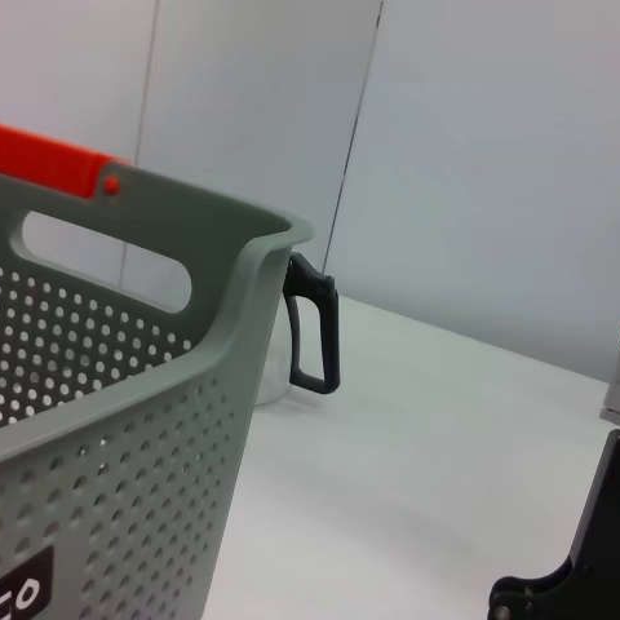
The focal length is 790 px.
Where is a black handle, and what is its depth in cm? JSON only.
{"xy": [304, 283], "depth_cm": 57.7}
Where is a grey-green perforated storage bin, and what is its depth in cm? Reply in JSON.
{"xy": [83, 509], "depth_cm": 23.0}
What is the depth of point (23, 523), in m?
0.207
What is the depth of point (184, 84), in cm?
62.6
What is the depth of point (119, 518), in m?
0.251
